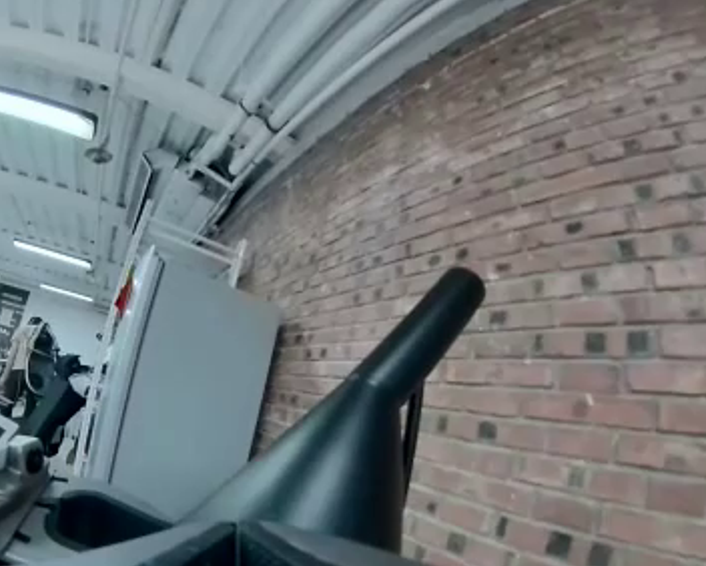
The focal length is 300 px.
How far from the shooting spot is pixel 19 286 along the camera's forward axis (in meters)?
2.479

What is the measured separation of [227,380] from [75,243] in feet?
12.083

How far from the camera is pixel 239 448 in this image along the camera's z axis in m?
0.890

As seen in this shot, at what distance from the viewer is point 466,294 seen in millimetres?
285

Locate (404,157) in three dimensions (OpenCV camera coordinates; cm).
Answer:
(18.9, -43.3, 111.1)

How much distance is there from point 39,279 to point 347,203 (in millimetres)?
4225

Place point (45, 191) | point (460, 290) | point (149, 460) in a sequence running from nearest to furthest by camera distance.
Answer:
point (460, 290) < point (149, 460) < point (45, 191)

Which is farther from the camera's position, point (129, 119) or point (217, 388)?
point (129, 119)

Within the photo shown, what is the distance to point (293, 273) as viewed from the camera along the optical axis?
131.0 centimetres

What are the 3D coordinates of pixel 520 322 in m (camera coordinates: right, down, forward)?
(0.351, 0.066, 0.643)

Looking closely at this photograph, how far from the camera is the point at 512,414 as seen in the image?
1.864 ft

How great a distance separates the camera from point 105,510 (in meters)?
0.117

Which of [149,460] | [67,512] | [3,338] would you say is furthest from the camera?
[3,338]

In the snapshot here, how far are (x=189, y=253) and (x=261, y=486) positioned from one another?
1.660 metres

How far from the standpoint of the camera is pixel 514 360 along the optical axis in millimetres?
616

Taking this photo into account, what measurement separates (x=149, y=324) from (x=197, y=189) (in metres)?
1.497

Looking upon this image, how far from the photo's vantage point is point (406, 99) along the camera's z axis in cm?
123.7

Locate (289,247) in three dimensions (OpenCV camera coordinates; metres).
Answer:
(-0.283, -0.168, 1.414)

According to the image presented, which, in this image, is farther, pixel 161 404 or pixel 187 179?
pixel 187 179

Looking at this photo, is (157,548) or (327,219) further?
(327,219)

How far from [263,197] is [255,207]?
9.5 cm

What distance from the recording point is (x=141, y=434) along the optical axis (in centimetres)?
66.0

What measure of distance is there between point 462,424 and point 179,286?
2.856 feet
